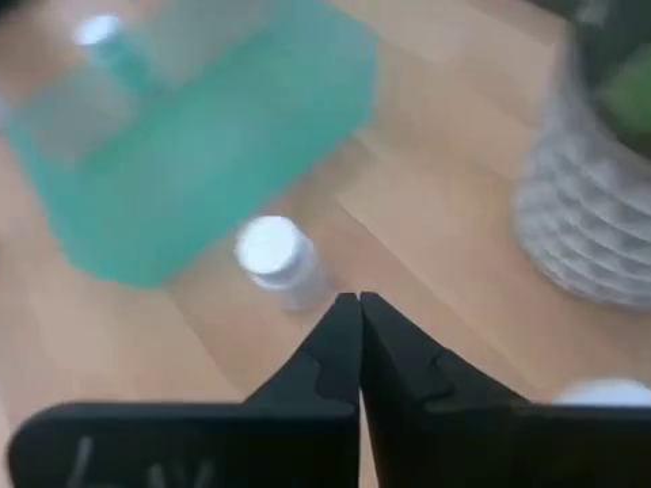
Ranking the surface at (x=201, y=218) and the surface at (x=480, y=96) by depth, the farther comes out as the surface at (x=480, y=96).
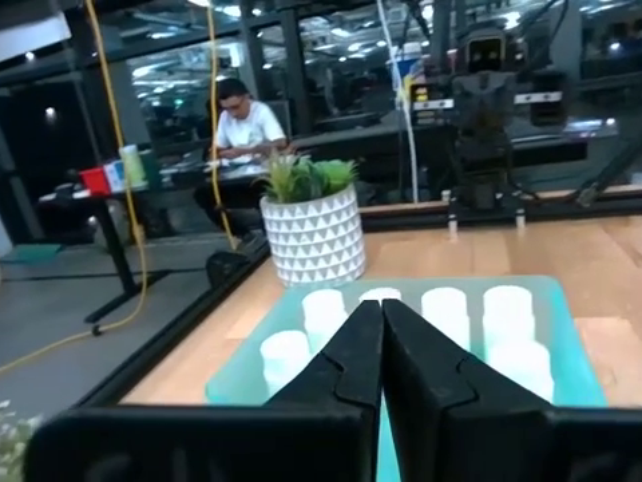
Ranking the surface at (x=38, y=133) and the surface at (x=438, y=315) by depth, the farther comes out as the surface at (x=38, y=133).
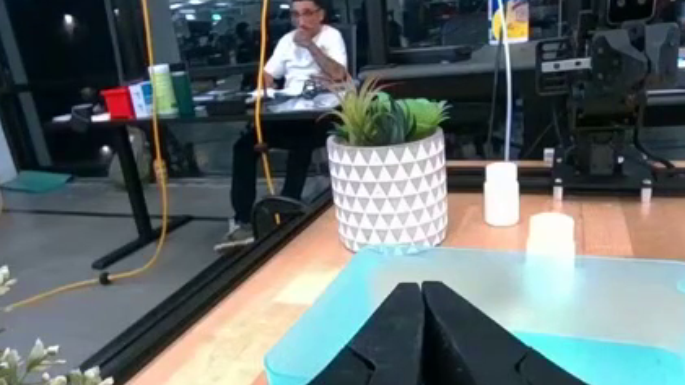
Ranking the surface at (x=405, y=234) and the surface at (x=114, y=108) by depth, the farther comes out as the surface at (x=114, y=108).
